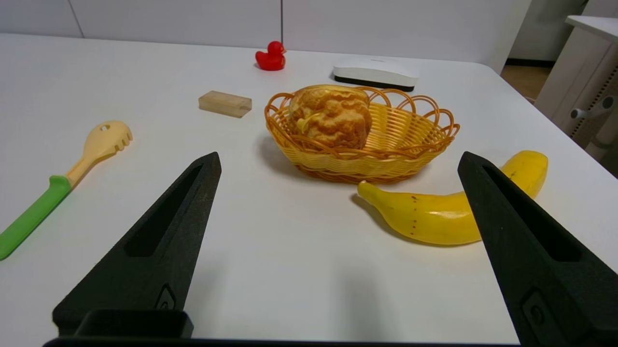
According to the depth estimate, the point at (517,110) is 18 inches from the camera.
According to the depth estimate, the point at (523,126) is 16 inches from the camera.
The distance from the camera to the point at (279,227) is 10 inches.
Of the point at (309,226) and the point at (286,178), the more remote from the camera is the point at (286,178).
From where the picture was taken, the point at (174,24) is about 24 inches away.
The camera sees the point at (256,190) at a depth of 11 inches.
